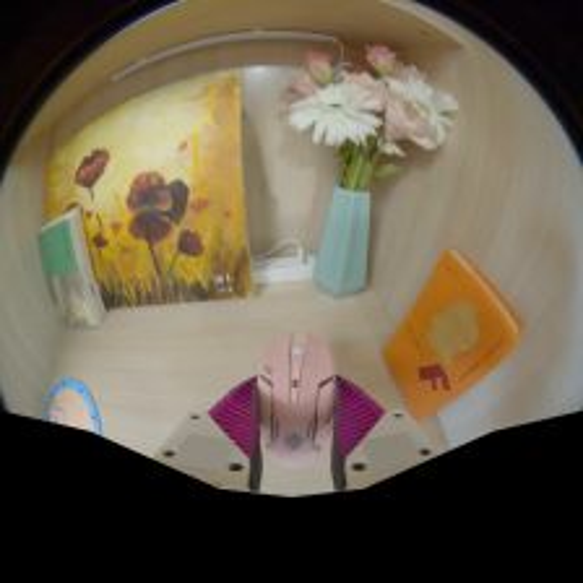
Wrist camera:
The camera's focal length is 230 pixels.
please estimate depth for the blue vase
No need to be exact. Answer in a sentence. The blue vase sits about 349mm away.
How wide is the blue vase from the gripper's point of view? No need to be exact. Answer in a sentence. I'd estimate 74mm.
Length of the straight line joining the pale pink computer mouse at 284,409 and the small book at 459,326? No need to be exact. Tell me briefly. Around 189mm, point to point.
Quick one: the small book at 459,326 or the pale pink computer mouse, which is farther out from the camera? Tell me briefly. Probably the small book.
